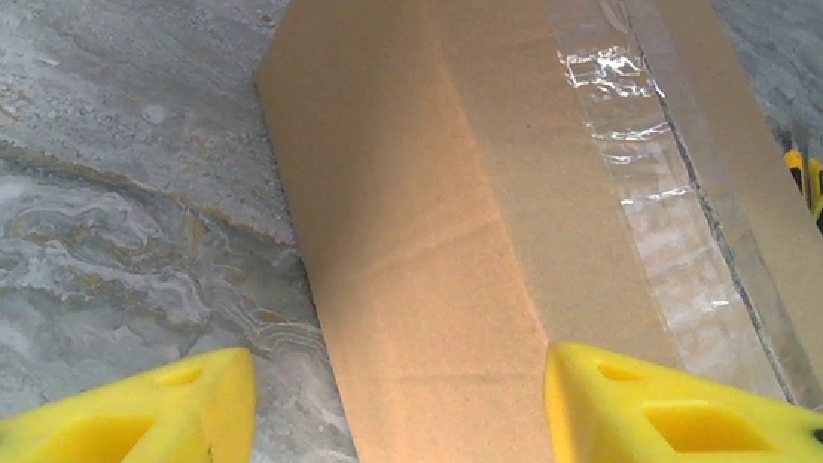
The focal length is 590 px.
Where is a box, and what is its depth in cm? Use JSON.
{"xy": [527, 157], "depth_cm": 15.8}
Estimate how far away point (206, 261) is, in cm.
27.7
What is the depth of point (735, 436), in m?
0.067
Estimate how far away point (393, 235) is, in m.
0.202
